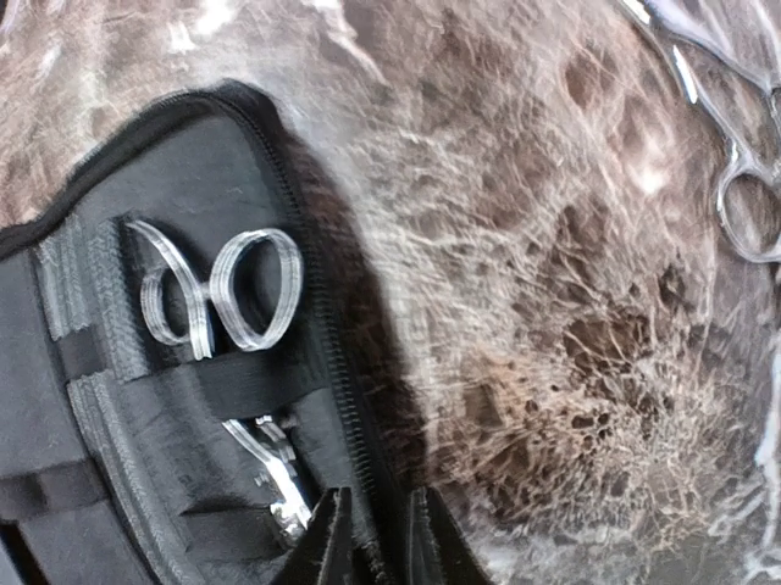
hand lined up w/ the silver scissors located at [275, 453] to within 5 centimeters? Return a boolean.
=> True
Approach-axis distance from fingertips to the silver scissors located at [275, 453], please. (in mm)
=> 13
